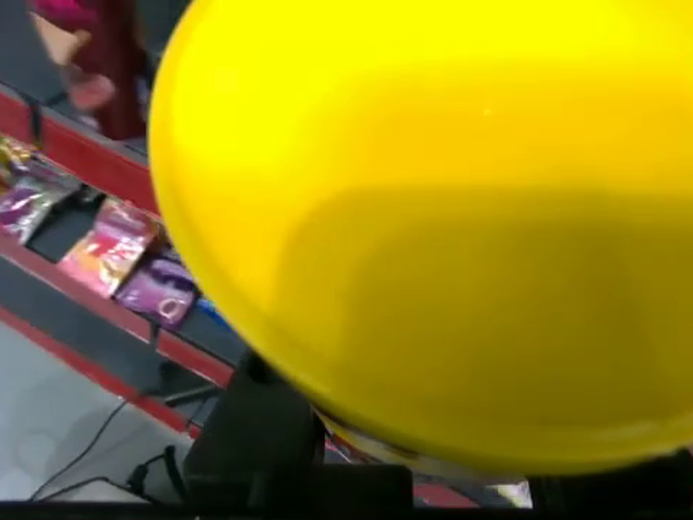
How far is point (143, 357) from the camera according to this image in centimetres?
112.2

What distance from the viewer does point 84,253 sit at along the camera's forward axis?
0.811 metres

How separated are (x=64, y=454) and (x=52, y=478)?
1.96 inches

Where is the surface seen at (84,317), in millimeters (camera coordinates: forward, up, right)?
(1169, -137, -625)

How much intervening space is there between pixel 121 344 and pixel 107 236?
1.368ft

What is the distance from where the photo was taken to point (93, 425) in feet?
3.622

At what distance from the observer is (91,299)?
79.9 centimetres

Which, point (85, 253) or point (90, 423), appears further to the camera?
point (90, 423)

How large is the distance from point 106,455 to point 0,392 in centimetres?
30.6

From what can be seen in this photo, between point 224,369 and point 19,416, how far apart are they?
2.297 ft

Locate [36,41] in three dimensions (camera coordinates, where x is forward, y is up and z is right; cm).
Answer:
(47.7, 21.2, -29.9)

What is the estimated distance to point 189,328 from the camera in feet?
2.478

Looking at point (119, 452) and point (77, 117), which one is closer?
point (77, 117)

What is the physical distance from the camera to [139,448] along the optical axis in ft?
3.545

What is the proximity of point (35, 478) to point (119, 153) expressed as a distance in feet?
3.254

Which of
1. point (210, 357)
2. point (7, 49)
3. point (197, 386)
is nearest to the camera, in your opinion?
point (7, 49)

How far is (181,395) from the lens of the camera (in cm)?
106.2

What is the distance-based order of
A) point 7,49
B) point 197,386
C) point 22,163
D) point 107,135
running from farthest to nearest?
point 197,386 > point 22,163 > point 7,49 > point 107,135

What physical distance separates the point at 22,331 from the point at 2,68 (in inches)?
36.66

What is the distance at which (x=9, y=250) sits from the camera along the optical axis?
2.772ft

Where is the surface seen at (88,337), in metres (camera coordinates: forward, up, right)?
(1.143, -0.182, -0.601)

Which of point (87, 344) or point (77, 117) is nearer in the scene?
point (77, 117)

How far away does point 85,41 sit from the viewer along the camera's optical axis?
1.057 ft
